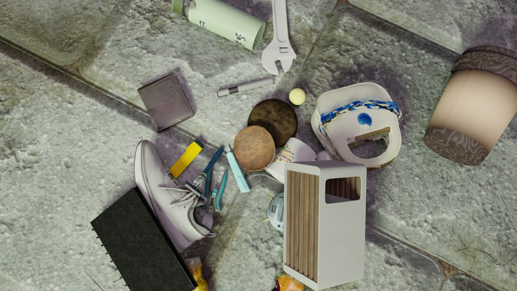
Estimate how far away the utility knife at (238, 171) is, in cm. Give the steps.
Opposite edges: (226, 146), (246, 192)
Physical size across the line of sight ≈ 11.8 cm
Size in the image = sqrt((246 - 226)^2 + (192 - 146)^2) = 50 px
Focal length ≈ 370 px
Distance = focal length * physical size / size in the image = 370 * 11.8 / 50 = 87.3 cm
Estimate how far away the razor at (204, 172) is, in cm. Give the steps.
Opposite edges: (224, 147), (190, 188)
Physical size across the line of sight ≈ 11.9 cm
Size in the image = sqrt((224 - 190)^2 + (188 - 147)^2) = 53 px
Distance = focal length * physical size / size in the image = 370 * 11.9 / 53 = 83.1 cm
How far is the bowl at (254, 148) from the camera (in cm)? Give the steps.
Opposite edges: (254, 125), (254, 171)
Physical size across the line of sight ≈ 10.6 cm
Size in the image = 171 - 125 = 46 px
Distance = focal length * physical size / size in the image = 370 * 10.6 / 46 = 85.3 cm
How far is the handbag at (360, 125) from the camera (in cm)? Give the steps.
Opposite edges: (311, 126), (399, 126)
Physical size across the line of sight ≈ 19.6 cm
Size in the image = 399 - 311 = 88 px
Distance = focal length * physical size / size in the image = 370 * 19.6 / 88 = 82.4 cm
